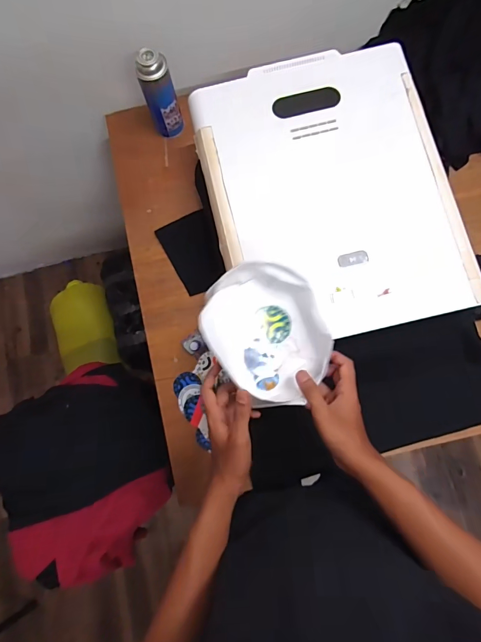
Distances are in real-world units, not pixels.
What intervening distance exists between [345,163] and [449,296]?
28.3 cm

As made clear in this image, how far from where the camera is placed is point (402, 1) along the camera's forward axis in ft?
2.523

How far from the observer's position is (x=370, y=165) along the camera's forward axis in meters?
0.616

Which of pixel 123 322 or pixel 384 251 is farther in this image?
pixel 123 322

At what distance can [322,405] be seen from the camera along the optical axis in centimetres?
44.9

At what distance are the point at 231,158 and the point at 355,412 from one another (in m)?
0.467

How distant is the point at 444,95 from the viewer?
720 mm

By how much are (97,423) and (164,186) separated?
2.001ft

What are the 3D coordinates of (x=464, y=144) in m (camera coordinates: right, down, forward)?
(0.470, -0.369, 0.745)

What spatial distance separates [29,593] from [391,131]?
1.964 metres

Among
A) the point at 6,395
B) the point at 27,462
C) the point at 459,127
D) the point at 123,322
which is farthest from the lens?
the point at 6,395

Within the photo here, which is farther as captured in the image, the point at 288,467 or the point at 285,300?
the point at 288,467

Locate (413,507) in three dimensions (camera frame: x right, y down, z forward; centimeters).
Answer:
(19.3, 20.8, 39.6)

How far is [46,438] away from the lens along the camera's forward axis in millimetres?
890

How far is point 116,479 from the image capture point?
0.910 metres

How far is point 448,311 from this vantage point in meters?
0.564

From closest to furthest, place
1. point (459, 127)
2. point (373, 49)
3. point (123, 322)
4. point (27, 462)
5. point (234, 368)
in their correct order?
point (234, 368), point (373, 49), point (459, 127), point (27, 462), point (123, 322)

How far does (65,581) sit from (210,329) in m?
0.795

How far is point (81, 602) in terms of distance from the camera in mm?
1394

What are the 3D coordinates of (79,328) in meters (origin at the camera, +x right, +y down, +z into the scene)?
(-0.627, 0.028, 1.386)

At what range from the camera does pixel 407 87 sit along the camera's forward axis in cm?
63.2

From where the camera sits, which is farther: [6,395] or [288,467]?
[6,395]

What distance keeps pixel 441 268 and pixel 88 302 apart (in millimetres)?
1230
